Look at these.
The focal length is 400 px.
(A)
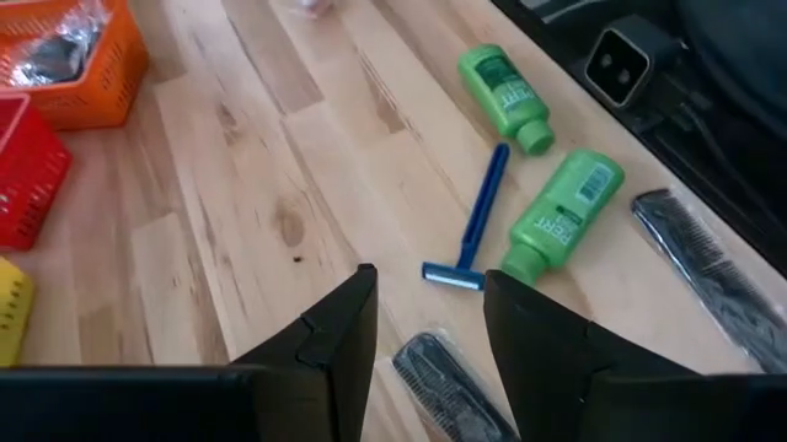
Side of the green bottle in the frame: right.
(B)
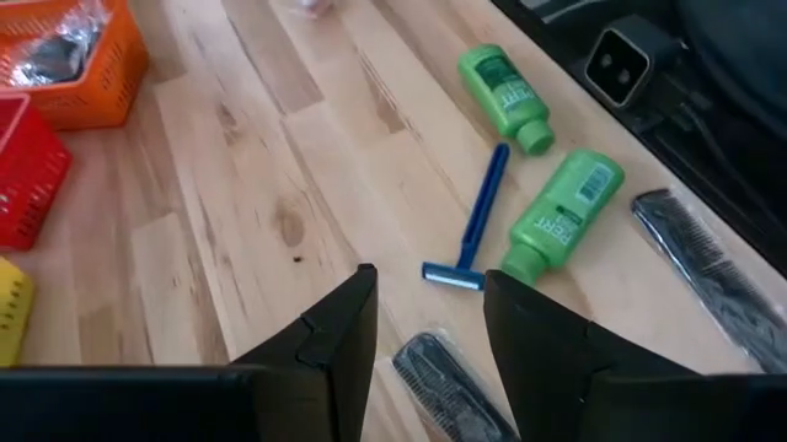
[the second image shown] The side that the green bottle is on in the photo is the right.
